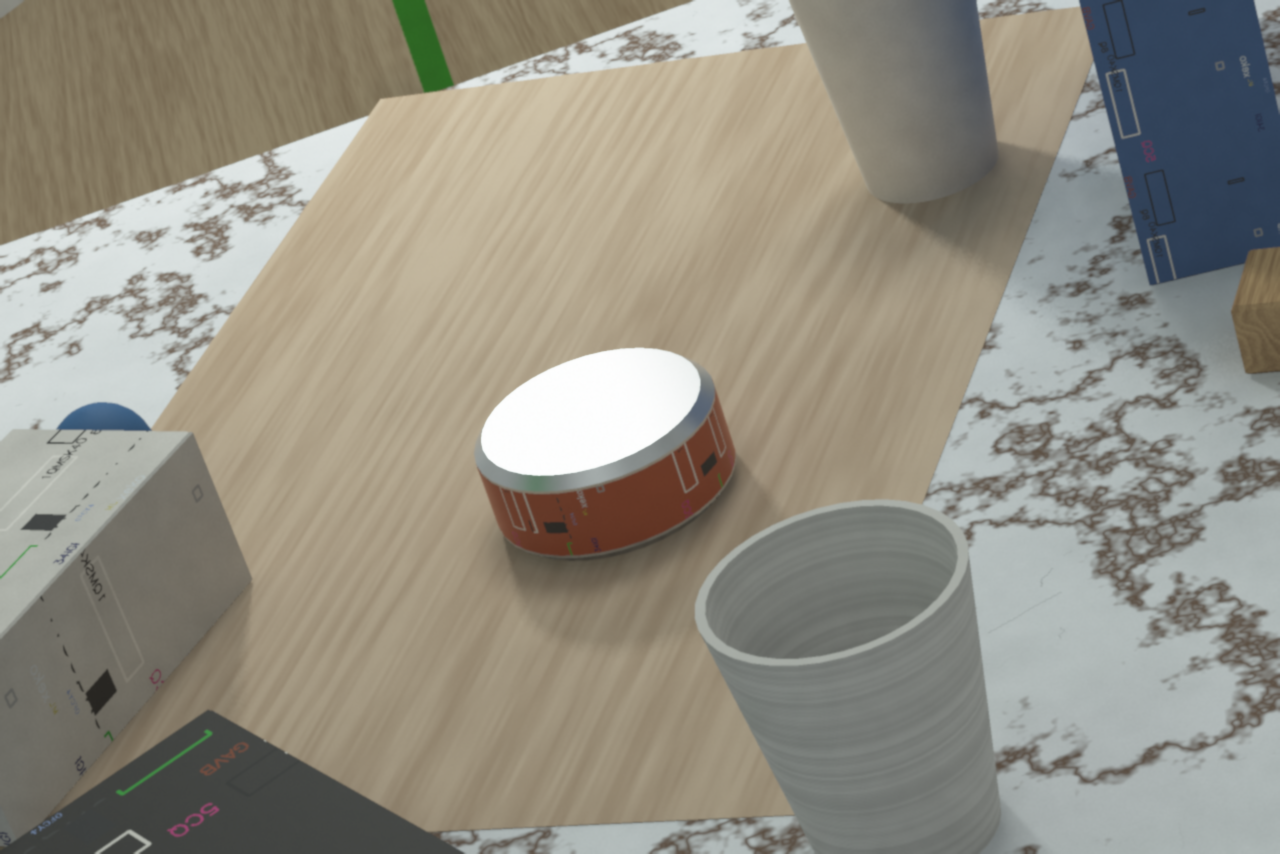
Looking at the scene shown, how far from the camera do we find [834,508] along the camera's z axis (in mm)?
1036

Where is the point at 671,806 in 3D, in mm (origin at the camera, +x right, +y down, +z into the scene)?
(9, 113, 1089)

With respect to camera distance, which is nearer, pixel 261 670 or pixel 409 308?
pixel 261 670

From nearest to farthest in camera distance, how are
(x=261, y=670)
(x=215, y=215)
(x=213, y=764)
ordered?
(x=213, y=764) < (x=261, y=670) < (x=215, y=215)

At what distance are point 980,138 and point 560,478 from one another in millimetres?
257

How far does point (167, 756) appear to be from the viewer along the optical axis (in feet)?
3.74

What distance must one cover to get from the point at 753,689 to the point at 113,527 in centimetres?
30.1

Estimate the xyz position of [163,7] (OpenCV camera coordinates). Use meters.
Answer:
(-0.543, -0.478, 4.167)

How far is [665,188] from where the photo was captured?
1.45 metres

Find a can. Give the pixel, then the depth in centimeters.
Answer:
(605, 454), 120.7 centimeters

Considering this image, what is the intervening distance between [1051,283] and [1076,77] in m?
0.16

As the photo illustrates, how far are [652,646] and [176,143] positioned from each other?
2724mm

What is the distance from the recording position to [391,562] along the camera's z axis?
1.26 meters

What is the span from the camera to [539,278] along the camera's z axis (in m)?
1.41

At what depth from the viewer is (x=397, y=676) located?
1194mm

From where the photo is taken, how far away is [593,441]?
121.7cm

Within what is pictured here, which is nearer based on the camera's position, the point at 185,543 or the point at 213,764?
the point at 213,764

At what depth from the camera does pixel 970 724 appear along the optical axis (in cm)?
100.6
